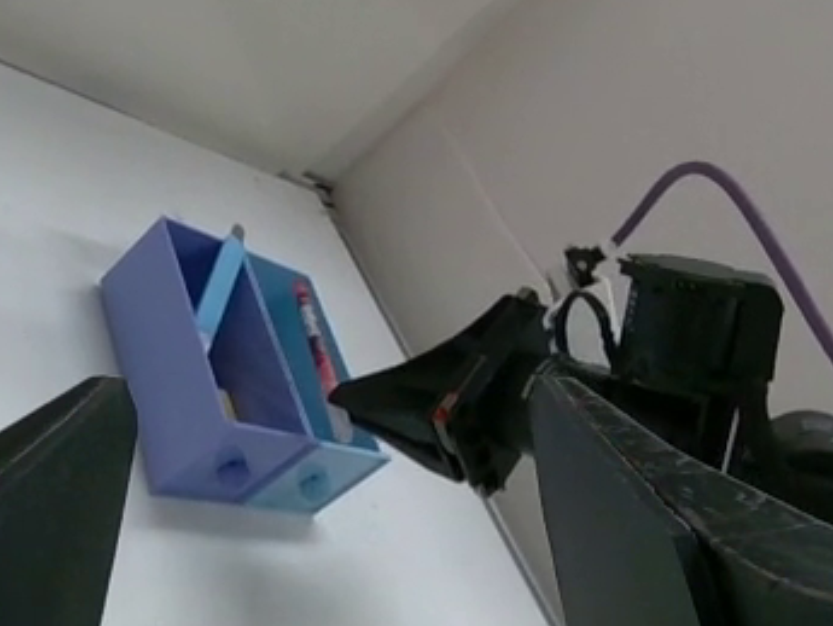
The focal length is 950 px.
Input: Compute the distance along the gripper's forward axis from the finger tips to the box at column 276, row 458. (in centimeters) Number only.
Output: 20.0
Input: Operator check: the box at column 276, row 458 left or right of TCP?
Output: left
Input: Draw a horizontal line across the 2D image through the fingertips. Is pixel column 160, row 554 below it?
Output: yes
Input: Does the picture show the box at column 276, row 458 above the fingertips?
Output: no
